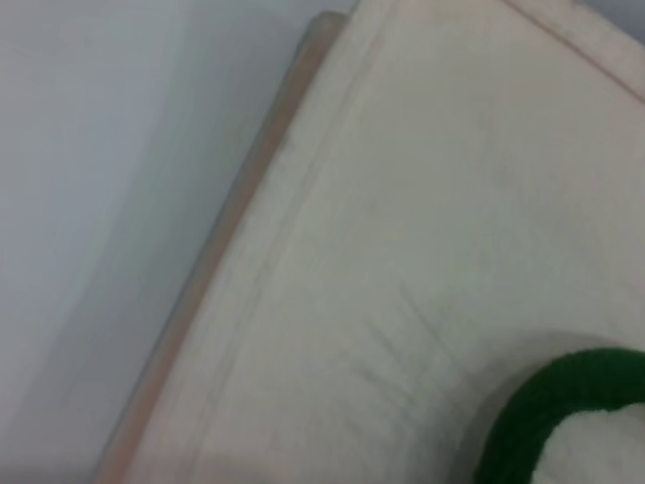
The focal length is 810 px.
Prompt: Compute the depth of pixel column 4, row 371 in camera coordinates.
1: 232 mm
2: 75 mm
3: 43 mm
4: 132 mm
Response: 1

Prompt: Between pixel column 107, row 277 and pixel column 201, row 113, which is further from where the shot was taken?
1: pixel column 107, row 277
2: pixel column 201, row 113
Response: 2

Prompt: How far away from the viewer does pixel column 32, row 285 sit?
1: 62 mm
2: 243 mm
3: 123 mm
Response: 2

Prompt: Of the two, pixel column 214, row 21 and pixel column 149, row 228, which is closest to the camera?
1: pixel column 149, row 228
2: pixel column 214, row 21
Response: 1

